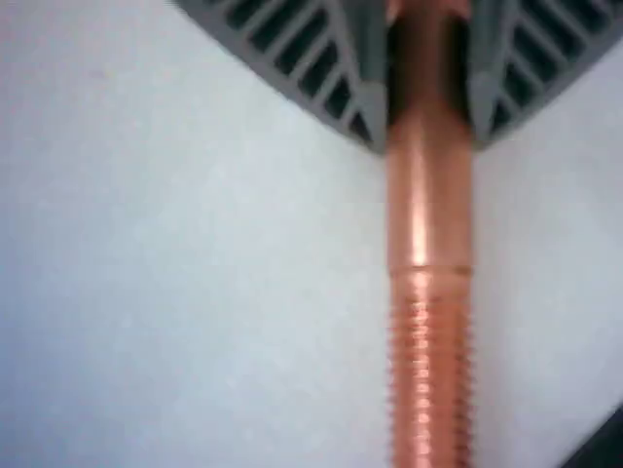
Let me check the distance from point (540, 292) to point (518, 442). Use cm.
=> 5.4 cm
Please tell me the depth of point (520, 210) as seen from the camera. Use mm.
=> 115 mm
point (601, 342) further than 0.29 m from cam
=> no
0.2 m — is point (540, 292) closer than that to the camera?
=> yes
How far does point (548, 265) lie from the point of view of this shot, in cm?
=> 12.0 cm
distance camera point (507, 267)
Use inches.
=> 4.8 in
